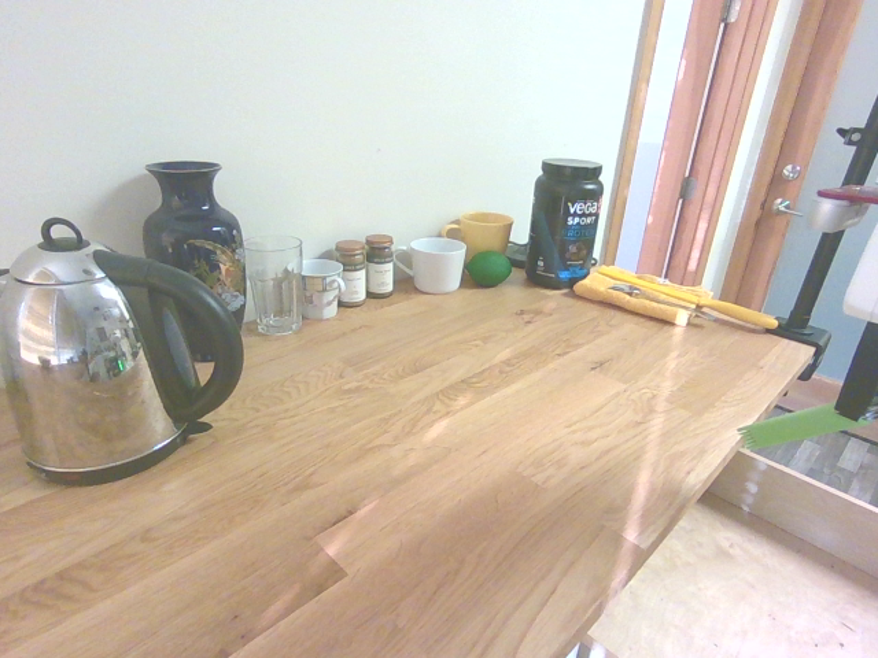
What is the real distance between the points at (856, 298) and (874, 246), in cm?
3.4
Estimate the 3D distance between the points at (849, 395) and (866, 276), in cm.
14.1
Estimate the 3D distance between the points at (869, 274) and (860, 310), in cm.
2.3
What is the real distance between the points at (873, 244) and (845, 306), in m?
0.04
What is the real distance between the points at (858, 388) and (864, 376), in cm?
1.3
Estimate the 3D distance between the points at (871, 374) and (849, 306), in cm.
10.6
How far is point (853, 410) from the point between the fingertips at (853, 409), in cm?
1.2
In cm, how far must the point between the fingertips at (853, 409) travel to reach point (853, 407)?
1.3
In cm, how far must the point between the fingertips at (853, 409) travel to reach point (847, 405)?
1.4
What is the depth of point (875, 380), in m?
0.41
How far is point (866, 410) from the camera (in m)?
0.42
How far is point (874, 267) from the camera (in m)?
0.33
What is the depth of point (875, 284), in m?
0.33
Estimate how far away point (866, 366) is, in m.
0.41
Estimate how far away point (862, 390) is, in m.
0.42
